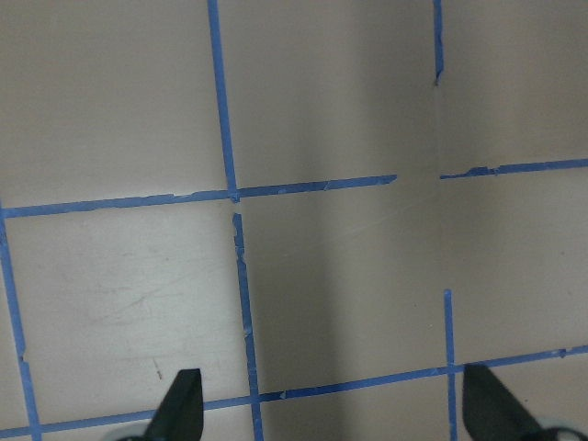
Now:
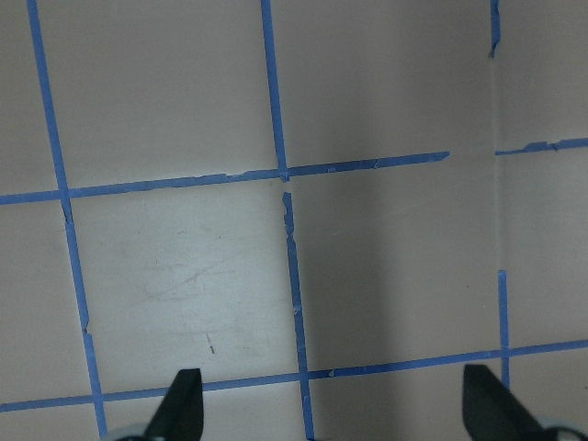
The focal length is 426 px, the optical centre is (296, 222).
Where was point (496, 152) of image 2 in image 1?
[441, 176]
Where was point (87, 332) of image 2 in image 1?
[24, 360]
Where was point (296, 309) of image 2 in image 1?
[246, 331]
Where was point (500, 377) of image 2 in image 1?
[446, 393]
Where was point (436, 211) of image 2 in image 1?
[385, 233]
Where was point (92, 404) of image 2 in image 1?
[29, 436]
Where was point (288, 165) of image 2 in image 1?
[237, 186]
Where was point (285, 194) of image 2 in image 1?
[235, 215]
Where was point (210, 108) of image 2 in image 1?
[158, 128]
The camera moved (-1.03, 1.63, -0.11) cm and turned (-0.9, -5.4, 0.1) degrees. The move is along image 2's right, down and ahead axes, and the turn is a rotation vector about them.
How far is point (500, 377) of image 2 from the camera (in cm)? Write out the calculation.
Match in image 1: (446, 393)
Lens distortion: small
With the camera's turn undone = (446, 393) rotated by (0.9, 5.4, -0.1) degrees = (492, 391)
Shift in y = 391 - 377 = 14 px
Pixels from centre = 391 - 222 = 169 px
Depth = (focal length × move down - pixels from centre × move ahead) / shift = (426 × 1.63 - 169 × (-0.11)) / 14 = (694.38 - (-18.59)) / 14 = 712.97 / 14 = 50.9 cm
